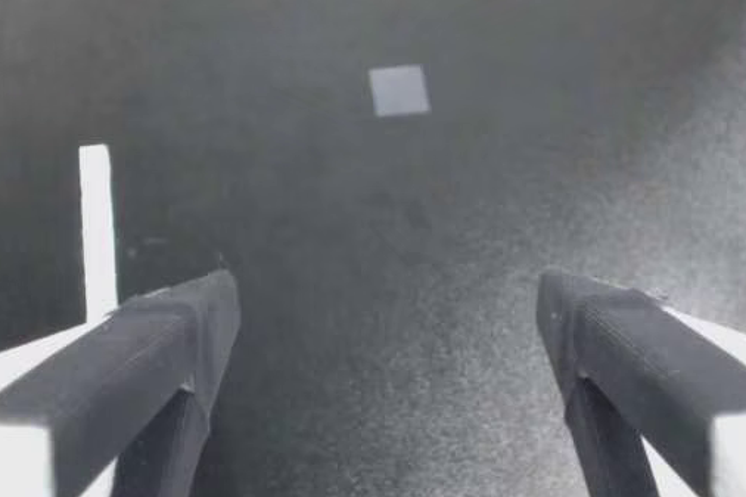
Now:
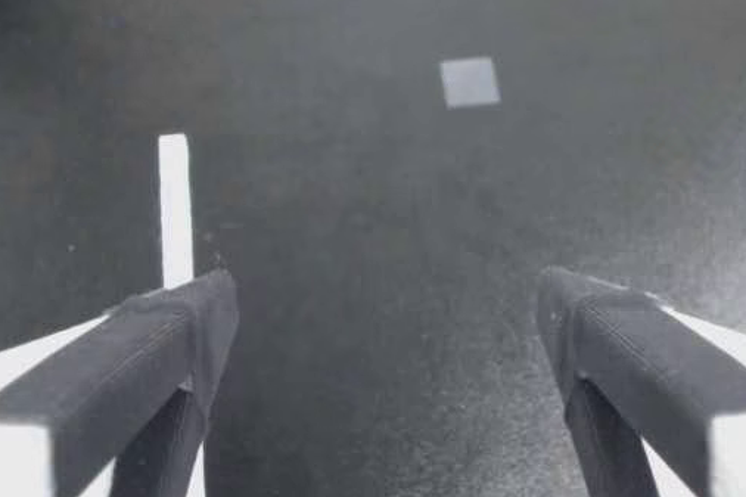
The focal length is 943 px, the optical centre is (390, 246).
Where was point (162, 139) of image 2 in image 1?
[83, 150]
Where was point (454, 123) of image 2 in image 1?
[383, 132]
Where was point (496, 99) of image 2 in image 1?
[425, 108]
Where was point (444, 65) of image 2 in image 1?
[372, 74]
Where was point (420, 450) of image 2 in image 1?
[350, 468]
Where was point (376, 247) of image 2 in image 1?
[304, 261]
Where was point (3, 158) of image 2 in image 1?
out of view
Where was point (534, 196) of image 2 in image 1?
[463, 208]
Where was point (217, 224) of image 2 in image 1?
[141, 239]
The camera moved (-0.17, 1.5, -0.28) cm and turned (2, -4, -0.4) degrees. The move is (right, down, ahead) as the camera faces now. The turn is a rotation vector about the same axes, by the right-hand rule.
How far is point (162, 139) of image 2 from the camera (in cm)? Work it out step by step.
Match in image 1: (83, 150)
Lens distortion: small
With the camera's turn undone = (83, 150) rotated by (-2, 4, 0.4) degrees = (156, 183)
Parallax in y = 183 - 139 = 44 px
Pixels from centre = 183 - 246 = -63 px
Depth = (focal length * move down - pixels from centre * move ahead) / parallax = (943 * 1.5 - (-63) * (-0.28)) / 44 = (1414.5 - 17.64) / 44 = 1396.86 / 44 = 31.7 cm
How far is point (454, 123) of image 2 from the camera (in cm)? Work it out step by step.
Match in image 1: (383, 132)
Lens distortion: small
With the camera's turn undone = (383, 132) rotated by (-2, 4, 0.4) degrees = (450, 165)
Parallax in y = 165 - 123 = 42 px
Pixels from centre = 165 - 246 = -81 px
Depth = (focal length * move down - pixels from centre * move ahead) / parallax = (943 * 1.5 - (-81) * (-0.28)) / 42 = (1414.5 - 22.68) / 42 = 1391.82 / 42 = 33.1 cm
